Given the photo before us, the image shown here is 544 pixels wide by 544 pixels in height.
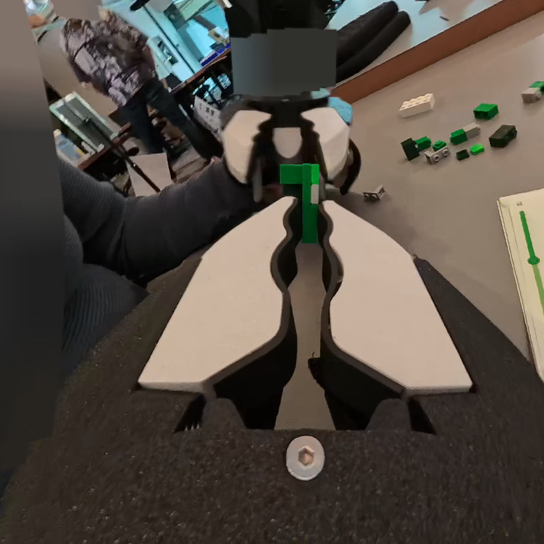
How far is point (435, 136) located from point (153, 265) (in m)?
0.367

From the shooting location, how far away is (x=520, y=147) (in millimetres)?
201

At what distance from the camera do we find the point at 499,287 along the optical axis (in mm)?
156

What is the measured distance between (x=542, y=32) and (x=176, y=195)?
1.426ft

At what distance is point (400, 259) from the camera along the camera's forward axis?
0.299ft

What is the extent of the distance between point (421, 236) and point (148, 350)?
7.33 inches

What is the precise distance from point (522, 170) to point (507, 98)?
0.103m

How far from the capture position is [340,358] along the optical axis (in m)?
0.070

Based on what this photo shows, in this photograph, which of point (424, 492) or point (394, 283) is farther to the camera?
point (394, 283)

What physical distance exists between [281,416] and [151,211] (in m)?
0.331

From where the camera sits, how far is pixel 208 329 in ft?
0.257

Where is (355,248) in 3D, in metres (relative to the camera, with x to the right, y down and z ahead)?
(0.025, -0.008, 0.097)

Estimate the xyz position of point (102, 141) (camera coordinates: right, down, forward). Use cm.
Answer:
(-98.2, -78.5, 198.0)

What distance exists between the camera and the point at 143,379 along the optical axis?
7.1cm

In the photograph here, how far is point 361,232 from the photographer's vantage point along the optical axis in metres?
0.102

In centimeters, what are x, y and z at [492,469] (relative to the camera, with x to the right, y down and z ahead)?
(3.2, 2.8, 4.9)

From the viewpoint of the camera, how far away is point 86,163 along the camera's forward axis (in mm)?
2343

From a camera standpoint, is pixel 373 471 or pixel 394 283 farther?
pixel 394 283

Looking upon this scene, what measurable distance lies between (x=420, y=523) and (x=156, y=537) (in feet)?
0.110

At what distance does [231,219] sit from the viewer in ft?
1.316
